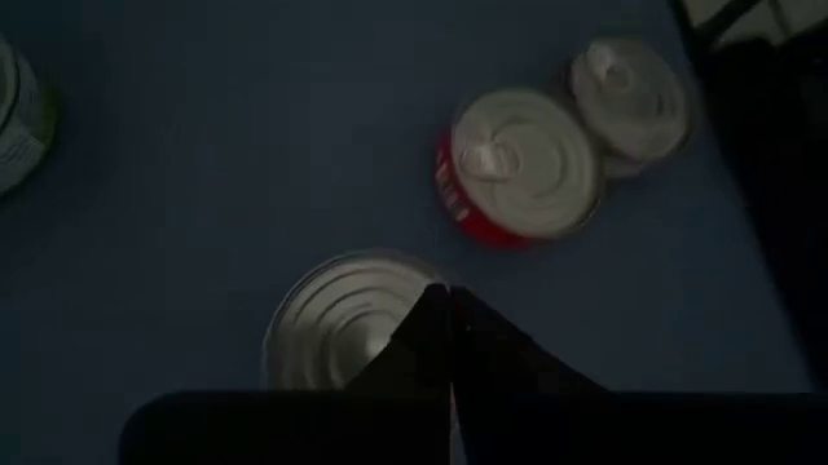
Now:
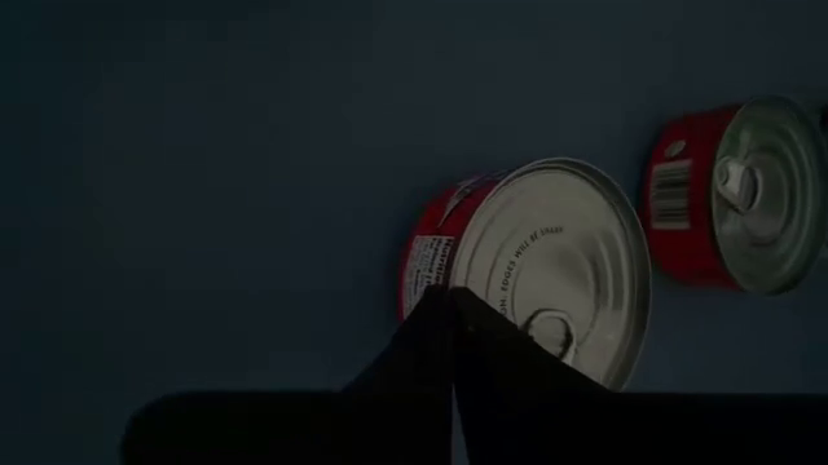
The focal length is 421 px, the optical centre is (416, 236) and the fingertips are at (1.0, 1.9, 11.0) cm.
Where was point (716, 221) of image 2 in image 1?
[483, 203]
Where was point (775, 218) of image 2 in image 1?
[551, 168]
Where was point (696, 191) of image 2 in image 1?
[456, 187]
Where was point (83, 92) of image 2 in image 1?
out of view
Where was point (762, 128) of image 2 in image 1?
[498, 108]
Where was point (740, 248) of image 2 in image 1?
[523, 206]
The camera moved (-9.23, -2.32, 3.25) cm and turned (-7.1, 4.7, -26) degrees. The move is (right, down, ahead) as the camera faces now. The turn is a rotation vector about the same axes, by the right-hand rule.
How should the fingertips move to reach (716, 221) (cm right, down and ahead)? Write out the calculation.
In image 1: (483, 203)
Lens distortion: small
With the camera's turn undone = (483, 203) rotated by (7.1, -4.7, 26) degrees = (469, 178)
Parallax in x = 469 - 716 = -247 px
Pixels from centre = 469 - 416 = 53 px
Depth = (focal length × move right - pixels from centre × move ahead) / parallax = (421 × (-9.23) - 53 × 3.25) / (-247) = (-3885.83 - 172.25) / (-247) = -4058.08 / (-247) = 16.4 cm
Right of the camera = (x - centre x) × depth / focal length = (716 - 416) × 16.4 / 421 = 11.7 cm
Down from the camera = (y - centre y) × depth / focal length = (221 - 236) × 16.4 / 421 = -0.6 cm
From the fingertips = (right, down, depth) - fingertips = (11.7, -0.6, 16.4) - (1.0, 1.9, 11.0) = (10.7, -2.5, 5.4) cm
Between the fingers? no
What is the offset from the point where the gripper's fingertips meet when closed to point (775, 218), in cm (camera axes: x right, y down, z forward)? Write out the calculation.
In image 1: (551, 168)
Lens distortion: small
With the camera's turn undone = (551, 168) rotated by (7.1, -4.7, 26) degrees = (544, 176)
Parallax in x = 544 - 775 = -231 px
Pixels from centre = 544 - 416 = 128 px
Depth = (focal length × move right - pixels from centre × move ahead) / parallax = (421 × (-9.23) - 128 × 3.25) / (-231) = (-3885.83 - 416) / (-231) = -4301.83 / (-231) = 18.6 cm
Right of the camera ≈ 16.1 cm
Down from the camera ≈ -0.8 cm
From the fingertips = (right, down, depth) - fingertips = (16.1, -0.8, 18.6) - (1.0, 1.9, 11.0) = (15.1, -2.7, 7.6) cm
Between the fingers? no
